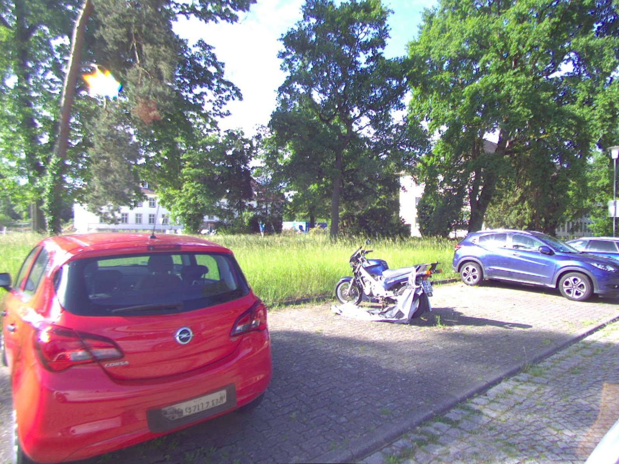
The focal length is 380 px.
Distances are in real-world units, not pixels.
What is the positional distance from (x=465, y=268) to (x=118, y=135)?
16119mm

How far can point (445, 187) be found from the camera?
37140 mm

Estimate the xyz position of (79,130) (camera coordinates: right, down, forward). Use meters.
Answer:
(-12.75, -5.43, 21.79)

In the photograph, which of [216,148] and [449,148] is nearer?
[449,148]

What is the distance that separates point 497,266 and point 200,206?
40.8 metres

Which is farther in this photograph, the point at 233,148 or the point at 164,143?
the point at 233,148

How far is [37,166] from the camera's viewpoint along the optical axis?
24.5 metres

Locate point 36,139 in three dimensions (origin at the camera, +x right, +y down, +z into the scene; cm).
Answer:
(-1762, -577, 2554)

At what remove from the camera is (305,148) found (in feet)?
79.6

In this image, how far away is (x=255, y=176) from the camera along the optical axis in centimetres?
5148

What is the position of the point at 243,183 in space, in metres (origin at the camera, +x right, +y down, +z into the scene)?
(-8.74, -6.26, 51.41)

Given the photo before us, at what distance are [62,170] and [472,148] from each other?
3268 centimetres

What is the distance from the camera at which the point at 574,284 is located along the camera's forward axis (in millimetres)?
8839

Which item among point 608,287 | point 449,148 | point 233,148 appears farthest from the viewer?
point 233,148

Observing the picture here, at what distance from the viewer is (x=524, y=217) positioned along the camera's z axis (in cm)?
4424

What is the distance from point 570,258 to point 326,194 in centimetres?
2729

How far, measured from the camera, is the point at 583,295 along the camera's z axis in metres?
8.66

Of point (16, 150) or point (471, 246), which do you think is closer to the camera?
point (471, 246)

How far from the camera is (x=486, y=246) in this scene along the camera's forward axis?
34.5ft

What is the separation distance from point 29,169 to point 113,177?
9251 millimetres

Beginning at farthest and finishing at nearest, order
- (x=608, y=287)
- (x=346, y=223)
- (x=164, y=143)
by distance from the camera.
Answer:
(x=346, y=223)
(x=164, y=143)
(x=608, y=287)

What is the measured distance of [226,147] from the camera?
167ft

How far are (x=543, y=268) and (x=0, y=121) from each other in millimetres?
27524
